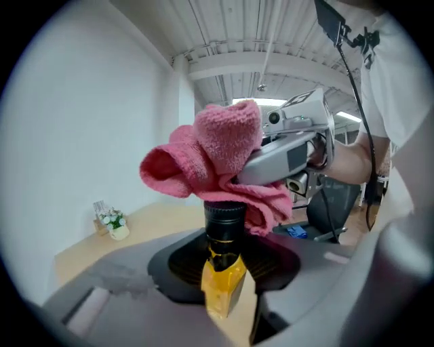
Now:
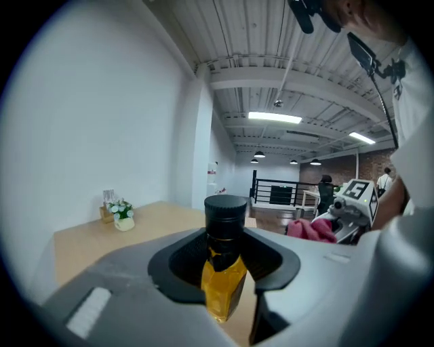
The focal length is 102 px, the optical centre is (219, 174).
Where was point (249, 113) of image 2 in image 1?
[233, 100]
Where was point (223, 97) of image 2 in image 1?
[204, 87]
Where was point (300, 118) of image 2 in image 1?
[285, 101]
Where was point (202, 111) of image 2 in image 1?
[183, 104]
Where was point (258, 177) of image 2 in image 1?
hidden
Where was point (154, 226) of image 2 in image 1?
[149, 230]
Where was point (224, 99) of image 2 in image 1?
[205, 89]
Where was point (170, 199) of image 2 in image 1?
[163, 199]
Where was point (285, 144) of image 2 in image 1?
hidden
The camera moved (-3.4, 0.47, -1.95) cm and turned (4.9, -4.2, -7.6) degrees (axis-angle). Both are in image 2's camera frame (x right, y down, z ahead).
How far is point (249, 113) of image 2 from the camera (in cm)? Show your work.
In image 1: (233, 100)
Lens distortion: too large to triangulate
Depth: about 186.0 cm
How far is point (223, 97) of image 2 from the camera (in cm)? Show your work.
In image 1: (204, 87)
Lens distortion: too large to triangulate
Depth: about 217.6 cm
